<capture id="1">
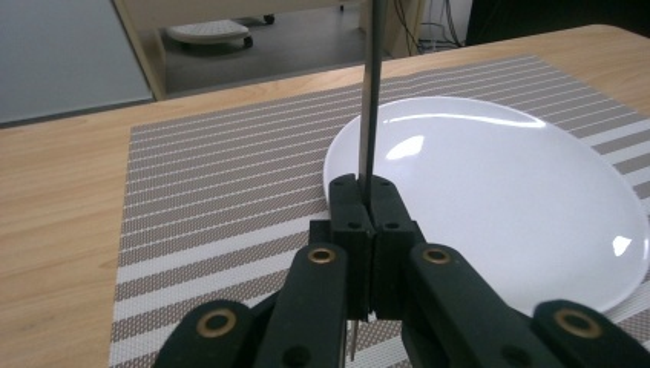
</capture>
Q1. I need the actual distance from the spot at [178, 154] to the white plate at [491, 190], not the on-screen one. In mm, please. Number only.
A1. 241

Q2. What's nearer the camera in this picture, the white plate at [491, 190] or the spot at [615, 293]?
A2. spot at [615, 293]

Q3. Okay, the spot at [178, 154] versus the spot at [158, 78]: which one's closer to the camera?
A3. spot at [178, 154]

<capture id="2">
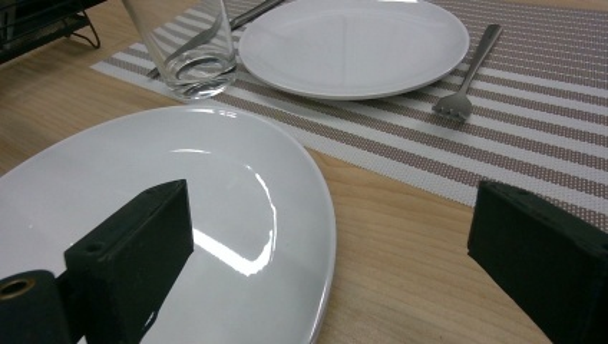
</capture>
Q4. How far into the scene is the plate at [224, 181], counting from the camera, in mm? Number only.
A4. 192

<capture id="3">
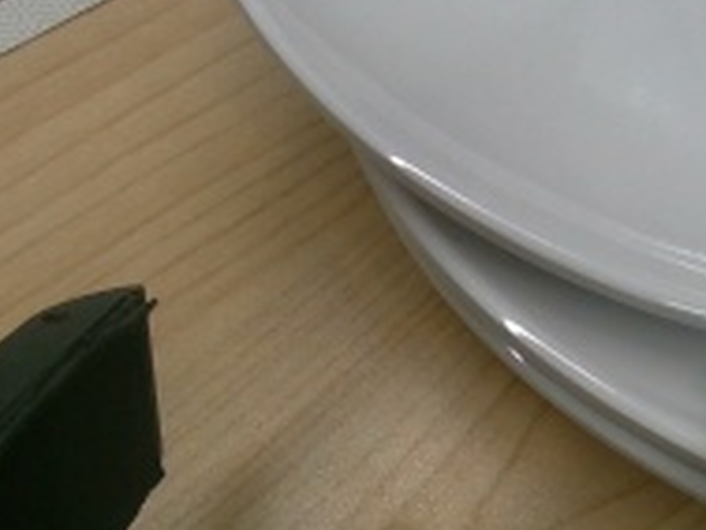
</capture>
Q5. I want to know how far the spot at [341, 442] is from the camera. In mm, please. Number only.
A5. 121

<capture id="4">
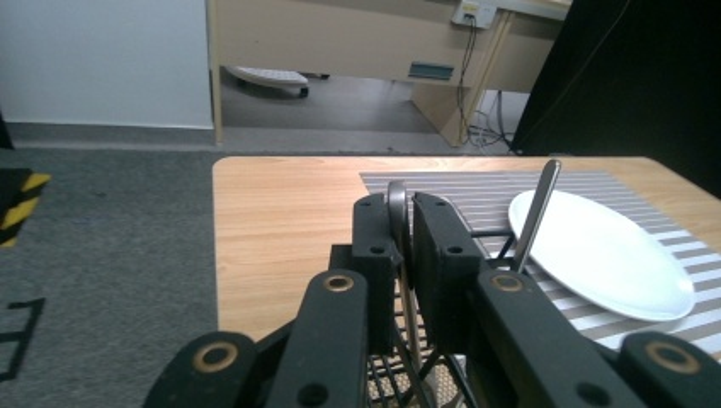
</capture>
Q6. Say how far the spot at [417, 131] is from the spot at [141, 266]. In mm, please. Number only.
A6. 1409

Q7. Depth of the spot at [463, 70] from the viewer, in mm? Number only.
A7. 1627

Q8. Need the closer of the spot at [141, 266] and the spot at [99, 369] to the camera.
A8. spot at [99, 369]

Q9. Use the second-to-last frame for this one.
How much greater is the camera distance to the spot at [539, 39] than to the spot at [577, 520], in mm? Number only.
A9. 23

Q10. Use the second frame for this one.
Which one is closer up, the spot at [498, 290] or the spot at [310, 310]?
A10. spot at [310, 310]

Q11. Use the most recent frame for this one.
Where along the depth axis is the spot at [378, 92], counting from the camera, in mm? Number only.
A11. 2255

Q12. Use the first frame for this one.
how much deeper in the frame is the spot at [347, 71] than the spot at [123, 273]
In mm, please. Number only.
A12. 174

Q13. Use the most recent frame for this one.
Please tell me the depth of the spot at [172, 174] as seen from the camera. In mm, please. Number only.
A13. 1283

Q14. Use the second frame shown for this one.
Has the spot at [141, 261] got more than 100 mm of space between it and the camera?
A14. No.

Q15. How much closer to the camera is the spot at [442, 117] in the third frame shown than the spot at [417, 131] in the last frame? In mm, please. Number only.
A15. 1819

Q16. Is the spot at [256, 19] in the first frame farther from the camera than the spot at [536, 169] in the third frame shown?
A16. Yes.

